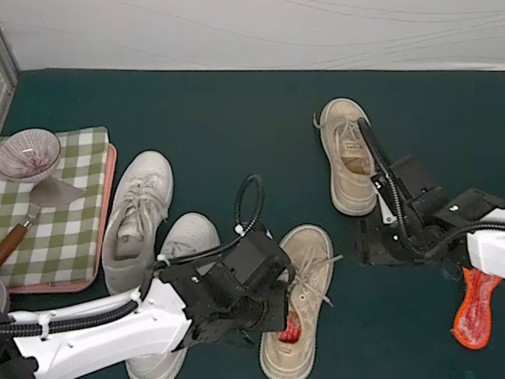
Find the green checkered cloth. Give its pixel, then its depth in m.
(63, 243), 0.973 m
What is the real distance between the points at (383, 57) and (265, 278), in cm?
70.2
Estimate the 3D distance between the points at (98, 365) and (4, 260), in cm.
51.9
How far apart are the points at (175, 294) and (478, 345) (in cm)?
51.6
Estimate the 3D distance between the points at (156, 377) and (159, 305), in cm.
28.5
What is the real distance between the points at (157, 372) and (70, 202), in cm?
37.4
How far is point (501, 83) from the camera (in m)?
1.239
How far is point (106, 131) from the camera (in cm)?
111.7
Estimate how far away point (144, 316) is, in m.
0.551
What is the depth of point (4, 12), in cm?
114.3
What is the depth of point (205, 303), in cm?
61.0
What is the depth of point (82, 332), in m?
0.496
